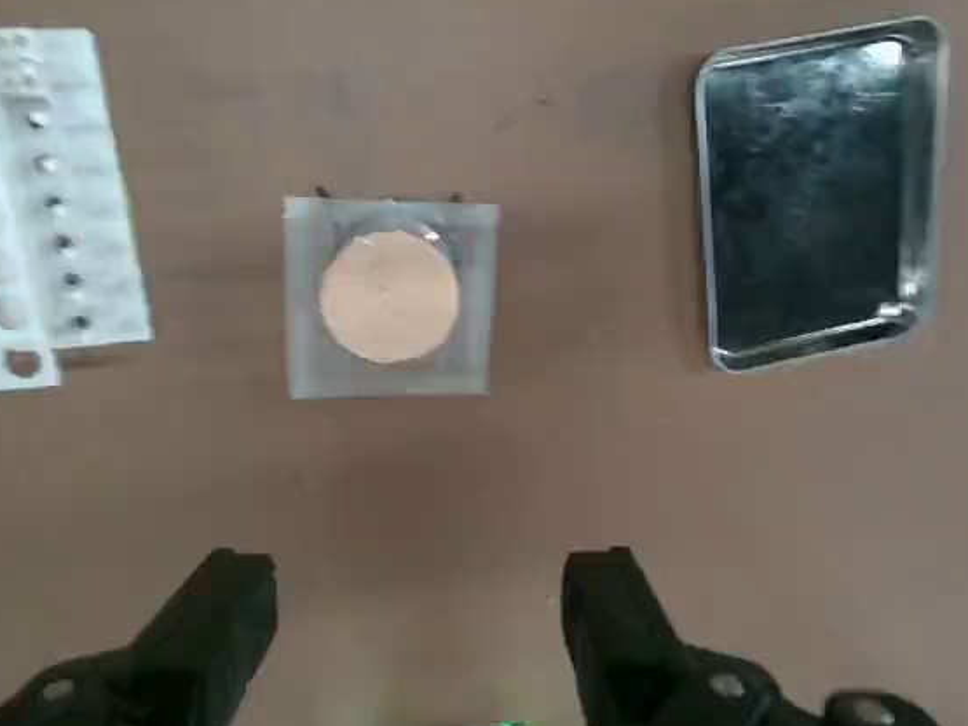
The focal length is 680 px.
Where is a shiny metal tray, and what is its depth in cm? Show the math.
Position in the image: (820, 126)
Edges: (818, 36), (836, 347)
Span in pixels = sqrt((836 - 818)**2 + (347 - 36)**2) = 312 px
Real span ~ 26.4 cm
Distance = focal length * real span / span in pixels = 680 * 26.4 / 312 = 57.5 cm
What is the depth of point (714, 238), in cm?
55.8
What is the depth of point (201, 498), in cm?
57.0
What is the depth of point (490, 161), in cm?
52.1
